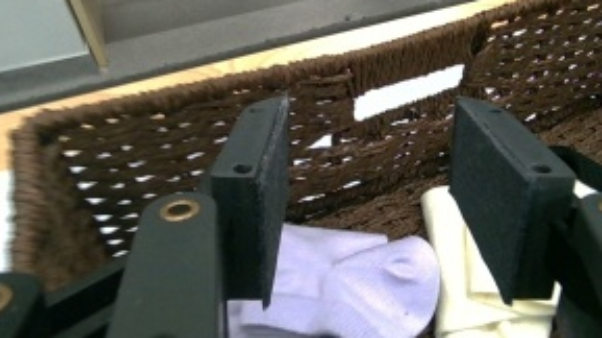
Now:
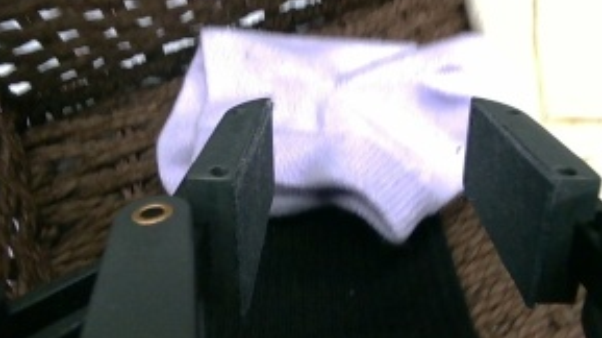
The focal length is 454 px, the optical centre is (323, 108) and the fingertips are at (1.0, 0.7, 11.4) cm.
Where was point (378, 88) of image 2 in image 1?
[358, 270]
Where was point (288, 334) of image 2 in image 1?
out of view
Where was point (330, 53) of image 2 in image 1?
[328, 242]
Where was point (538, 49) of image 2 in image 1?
[466, 242]
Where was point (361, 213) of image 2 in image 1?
out of view
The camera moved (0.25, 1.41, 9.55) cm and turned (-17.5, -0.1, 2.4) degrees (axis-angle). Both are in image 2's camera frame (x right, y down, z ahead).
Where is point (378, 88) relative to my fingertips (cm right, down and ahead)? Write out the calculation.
In image 1: (358, 270)
Lens distortion: small
With the camera's turn undone = (358, 270) rotated by (17.5, 0.1, -2.4) degrees = (360, 123)
Disparity in y = 123 - 88 = 35 px
Pixels from centre = 123 - 108 = 15 px
Depth = (focal length · move down - pixels from centre · move ahead) / disparity = (454 · 1.41 - 15 · 9.55) / 35 = (640.14 - 143.25) / 35 = 496.89 / 35 = 14.2 cm
Right of the camera = (x - centre x) · depth / focal length = (378 - 323) · 14.2 / 454 = 1.7 cm
Down from the camera = (y - centre y) · depth / focal length = (88 - 108) · 14.2 / 454 = -0.6 cm
From the fingertips = (right, down, depth) - fingertips = (1.7, -0.6, 14.2) - (1.0, 0.7, 11.4) = (0.7, -1.3, 2.8) cm
Would closing now pinch that exact spot? no
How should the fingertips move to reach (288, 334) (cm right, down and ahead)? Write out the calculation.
In image 1: out of view, so can't triangulate
Estimated depth ≈ 12.4 cm
Right of the camera = (x - centre x) · depth / focal length = (288 - 323) · 12.4 / 454 = -1.0 cm
Down from the camera = (y - centre y) · depth / focal length = (334 - 108) · 12.4 / 454 = 6.2 cm
From the fingertips = (right, down, depth) - fingertips = (-1.0, 6.2, 12.4) - (1.0, 0.7, 11.4) = (-2.0, 5.5, 1.0) cm
Would closing now pinch that exact spot? no
